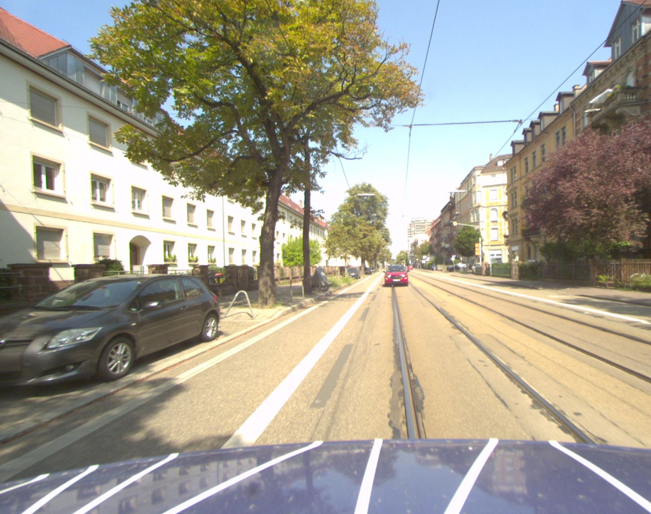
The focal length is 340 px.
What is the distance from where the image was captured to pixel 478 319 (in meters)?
8.55

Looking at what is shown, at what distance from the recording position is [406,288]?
799 inches

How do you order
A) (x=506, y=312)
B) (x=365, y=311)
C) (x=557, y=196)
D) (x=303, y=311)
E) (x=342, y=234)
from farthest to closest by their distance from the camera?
(x=342, y=234), (x=557, y=196), (x=303, y=311), (x=365, y=311), (x=506, y=312)

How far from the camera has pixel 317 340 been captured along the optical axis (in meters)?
8.00

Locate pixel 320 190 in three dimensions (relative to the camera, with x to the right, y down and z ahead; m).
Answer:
(-0.04, -2.96, 15.61)

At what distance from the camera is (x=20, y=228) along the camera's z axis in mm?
15934

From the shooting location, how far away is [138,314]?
604 centimetres

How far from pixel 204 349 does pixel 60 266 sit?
524 inches

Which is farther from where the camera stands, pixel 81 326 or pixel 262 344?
pixel 262 344

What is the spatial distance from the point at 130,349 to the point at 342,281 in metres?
25.2

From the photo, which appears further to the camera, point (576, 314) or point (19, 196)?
point (19, 196)

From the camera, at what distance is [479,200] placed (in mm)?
62998

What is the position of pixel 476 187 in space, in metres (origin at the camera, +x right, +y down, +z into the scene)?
(30.04, -13.64, 63.59)

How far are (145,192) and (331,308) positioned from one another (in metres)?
15.2

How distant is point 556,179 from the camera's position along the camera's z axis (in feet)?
59.6

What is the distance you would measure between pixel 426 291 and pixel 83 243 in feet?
55.9

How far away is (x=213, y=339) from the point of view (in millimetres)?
8066

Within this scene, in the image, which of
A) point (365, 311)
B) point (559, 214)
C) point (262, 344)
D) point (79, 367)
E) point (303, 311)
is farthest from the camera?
point (559, 214)

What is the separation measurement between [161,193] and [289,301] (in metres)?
13.5

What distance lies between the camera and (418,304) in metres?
12.4

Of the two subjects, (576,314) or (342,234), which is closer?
(576,314)

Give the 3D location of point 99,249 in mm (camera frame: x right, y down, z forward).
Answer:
(-11328, -355, 19726)

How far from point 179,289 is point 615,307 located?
1226 cm
